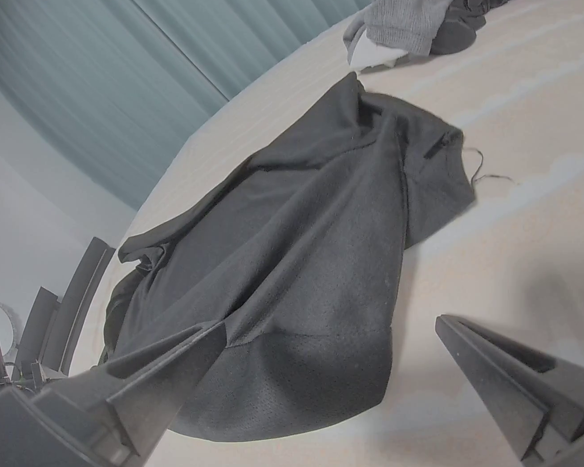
Q1. Report the depth value at the surface at x=537, y=184. Report lengths in cm. A rough figure will do.
A1. 7

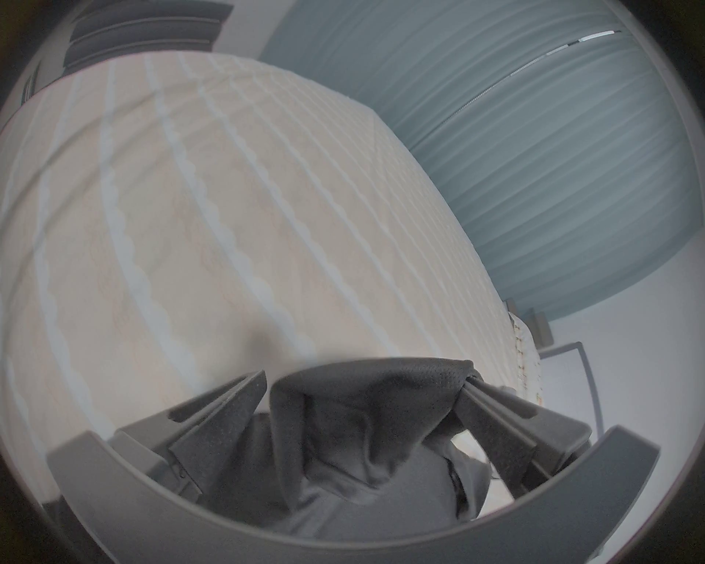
Q2. Report the depth value at the surface at x=298, y=268. Report lengths in cm. A rough figure will do.
A2. 17

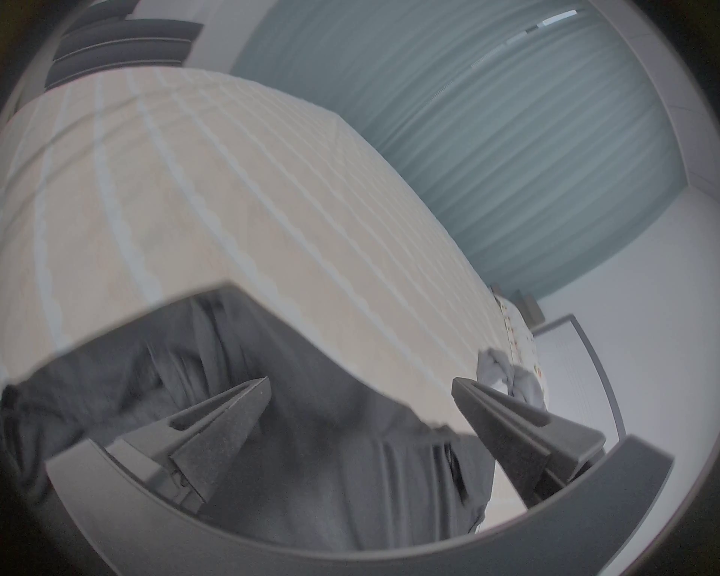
Q3. Report the depth value at the surface at x=229, y=132. Report lengths in cm. A rough figure will do.
A3. 21

